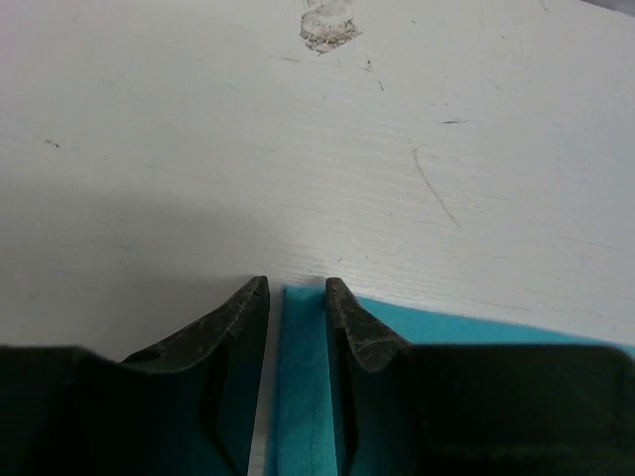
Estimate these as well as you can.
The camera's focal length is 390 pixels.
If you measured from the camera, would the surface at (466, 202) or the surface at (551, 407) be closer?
surface at (551, 407)

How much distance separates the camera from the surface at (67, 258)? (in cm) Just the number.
14.3

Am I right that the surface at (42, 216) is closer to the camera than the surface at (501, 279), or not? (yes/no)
yes

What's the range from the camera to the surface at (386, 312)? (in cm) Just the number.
16.0

